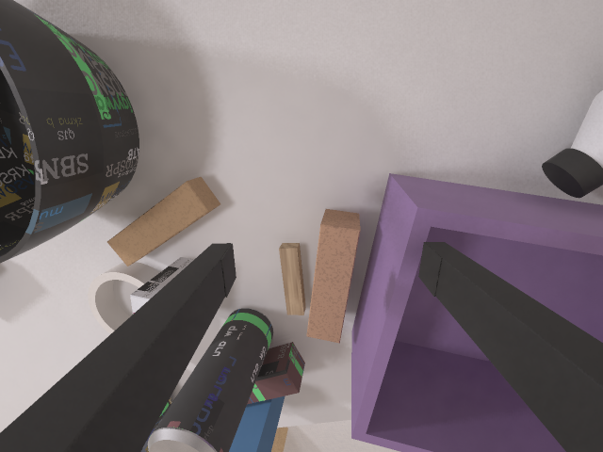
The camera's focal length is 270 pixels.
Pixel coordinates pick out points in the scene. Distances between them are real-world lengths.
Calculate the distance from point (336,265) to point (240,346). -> 116 mm
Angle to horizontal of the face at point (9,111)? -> 0 degrees
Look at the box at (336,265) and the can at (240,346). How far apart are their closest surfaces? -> 50 mm
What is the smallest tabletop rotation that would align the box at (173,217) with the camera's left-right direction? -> 33 degrees
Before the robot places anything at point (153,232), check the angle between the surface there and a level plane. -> 0 degrees
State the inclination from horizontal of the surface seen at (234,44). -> 0 degrees
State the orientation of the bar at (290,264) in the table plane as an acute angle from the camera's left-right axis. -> 85 degrees
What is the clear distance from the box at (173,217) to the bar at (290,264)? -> 68 mm
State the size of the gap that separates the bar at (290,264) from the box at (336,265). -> 7 mm
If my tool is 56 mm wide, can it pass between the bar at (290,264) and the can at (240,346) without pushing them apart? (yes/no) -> no
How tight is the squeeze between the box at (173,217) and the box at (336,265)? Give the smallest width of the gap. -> 99 mm
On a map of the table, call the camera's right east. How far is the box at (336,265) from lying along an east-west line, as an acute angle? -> 85 degrees
